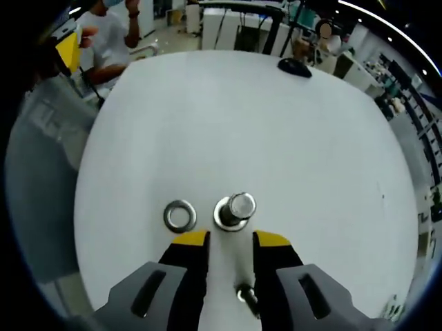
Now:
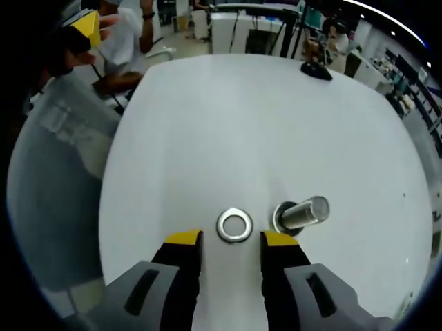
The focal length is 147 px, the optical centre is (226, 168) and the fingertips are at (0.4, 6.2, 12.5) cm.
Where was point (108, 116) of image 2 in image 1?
[85, 111]
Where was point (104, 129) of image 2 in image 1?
[82, 124]
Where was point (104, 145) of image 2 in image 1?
[82, 138]
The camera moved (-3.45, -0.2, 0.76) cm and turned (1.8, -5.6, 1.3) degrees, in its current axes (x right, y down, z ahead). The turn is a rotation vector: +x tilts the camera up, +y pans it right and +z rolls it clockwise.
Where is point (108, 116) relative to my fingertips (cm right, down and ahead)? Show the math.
Match in image 1: (85, 111)
Lens distortion: too large to triangulate
Depth ≈ 18.4 cm
Right of the camera ≈ -20.9 cm
Down from the camera ≈ -9.3 cm
Offset = (right, down, depth) − fingertips = (-20.9, -9.3, 18.4) − (0.4, 6.2, 12.5) = (-21.3, -15.5, 5.9) cm
Would closing now pinch that exact spot? no
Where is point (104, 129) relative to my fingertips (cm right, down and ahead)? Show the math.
Match in image 1: (82, 124)
Lens distortion: too large to triangulate
Depth ≈ 17.9 cm
Right of the camera ≈ -20.7 cm
Down from the camera ≈ -6.6 cm
Offset = (right, down, depth) − fingertips = (-20.7, -6.6, 17.9) − (0.4, 6.2, 12.5) = (-21.1, -12.8, 5.4) cm
Would closing now pinch that exact spot? no
